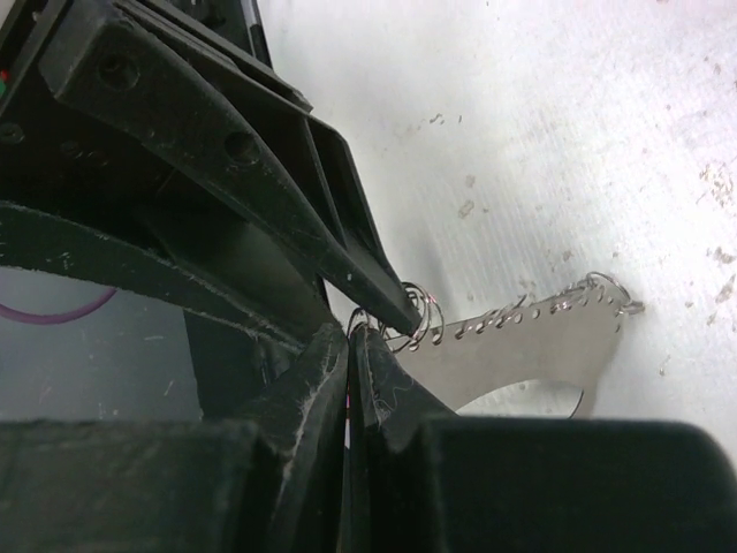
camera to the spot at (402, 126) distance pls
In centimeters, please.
32.4 cm.
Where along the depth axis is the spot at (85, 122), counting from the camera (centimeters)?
12.4 cm.
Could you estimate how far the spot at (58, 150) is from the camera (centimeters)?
12.5 cm.
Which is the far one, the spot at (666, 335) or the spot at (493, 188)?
The spot at (493, 188).
